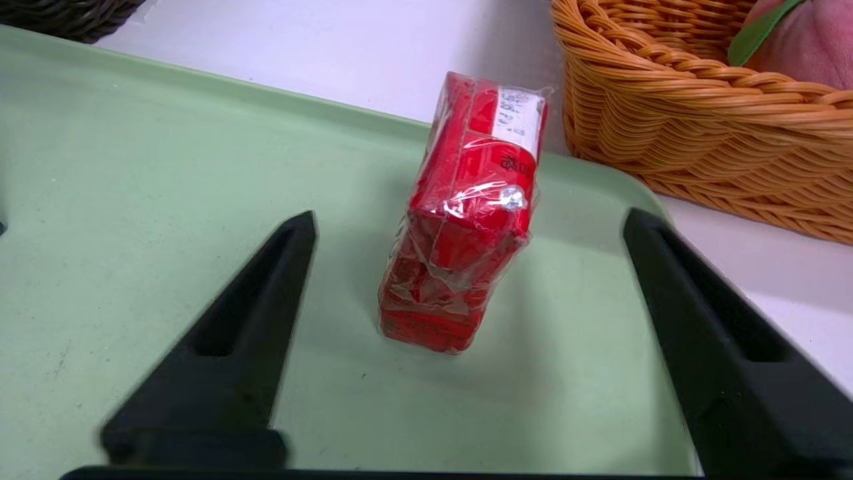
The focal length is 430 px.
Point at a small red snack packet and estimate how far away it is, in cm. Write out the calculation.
Location: (463, 234)
Endpoints: (409, 198), (529, 235)
Size in the image = √((529 − 409)² + (235 − 198)²) = 126 px
Physical size ≈ 2.7 cm
Depth = focal length × physical size / size in the image = 430 × 2.7 / 126 = 9.2 cm
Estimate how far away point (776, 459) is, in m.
0.064
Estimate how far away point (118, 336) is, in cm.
15.7
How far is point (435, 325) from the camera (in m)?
0.136
